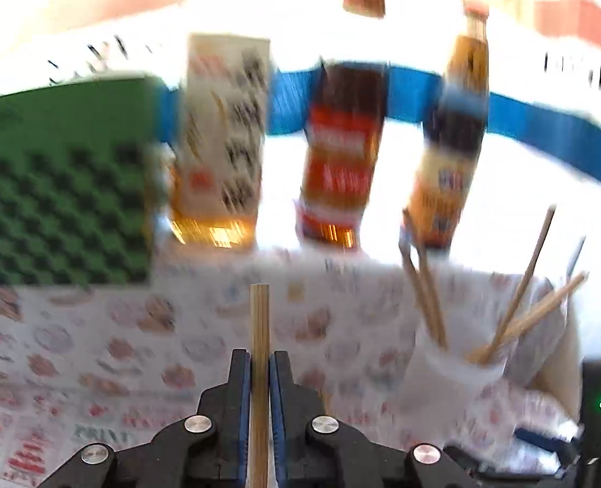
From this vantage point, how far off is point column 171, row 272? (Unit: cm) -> Approximately 22.3 cm.
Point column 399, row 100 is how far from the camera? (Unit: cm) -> Approximately 27.3 cm.
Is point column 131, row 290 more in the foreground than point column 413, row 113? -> Yes.
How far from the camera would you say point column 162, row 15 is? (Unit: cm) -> Approximately 23.2 cm.
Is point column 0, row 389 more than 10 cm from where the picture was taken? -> Yes.
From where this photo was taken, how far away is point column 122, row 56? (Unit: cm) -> Approximately 23.8 cm.
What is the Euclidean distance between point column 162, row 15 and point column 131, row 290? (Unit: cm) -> Approximately 24.7 cm.
